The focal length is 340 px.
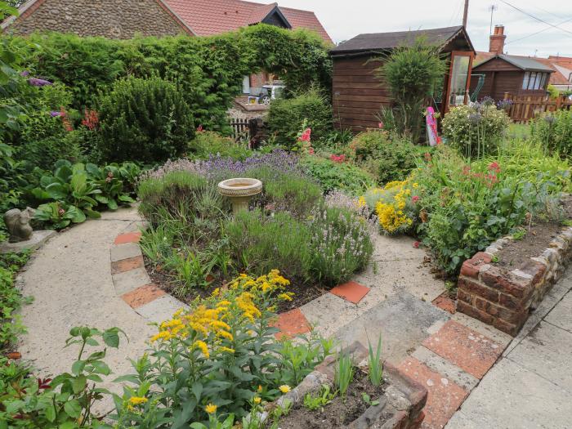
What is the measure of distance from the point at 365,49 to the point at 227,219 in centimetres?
718

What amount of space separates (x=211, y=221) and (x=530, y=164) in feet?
13.0

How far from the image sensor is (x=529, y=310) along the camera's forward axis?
250 centimetres

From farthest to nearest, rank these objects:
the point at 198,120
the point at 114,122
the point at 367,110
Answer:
the point at 367,110 → the point at 198,120 → the point at 114,122

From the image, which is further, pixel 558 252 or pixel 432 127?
pixel 432 127

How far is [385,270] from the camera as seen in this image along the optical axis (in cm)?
319

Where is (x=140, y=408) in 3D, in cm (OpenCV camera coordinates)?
(-56, 75, 133)

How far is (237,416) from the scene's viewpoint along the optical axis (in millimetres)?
1342

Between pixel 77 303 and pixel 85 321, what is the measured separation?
284 millimetres

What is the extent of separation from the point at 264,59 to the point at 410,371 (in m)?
8.38

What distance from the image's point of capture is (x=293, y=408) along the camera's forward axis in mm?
1352

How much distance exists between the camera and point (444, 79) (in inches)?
331

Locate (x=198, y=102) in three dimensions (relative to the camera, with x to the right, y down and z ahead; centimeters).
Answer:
(-195, -248, 761)

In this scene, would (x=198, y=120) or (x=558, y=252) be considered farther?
(x=198, y=120)

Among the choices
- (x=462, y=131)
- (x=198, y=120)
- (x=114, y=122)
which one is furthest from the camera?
(x=198, y=120)

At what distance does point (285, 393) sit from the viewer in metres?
1.41

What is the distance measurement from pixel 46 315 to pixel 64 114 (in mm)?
3700

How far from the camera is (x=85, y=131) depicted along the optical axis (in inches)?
221

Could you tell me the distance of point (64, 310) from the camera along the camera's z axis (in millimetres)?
2596

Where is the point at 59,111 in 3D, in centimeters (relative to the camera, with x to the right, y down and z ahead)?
(-346, -157, 523)

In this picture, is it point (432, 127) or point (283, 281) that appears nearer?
point (283, 281)

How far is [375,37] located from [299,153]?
4892 millimetres

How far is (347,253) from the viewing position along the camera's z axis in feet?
9.67
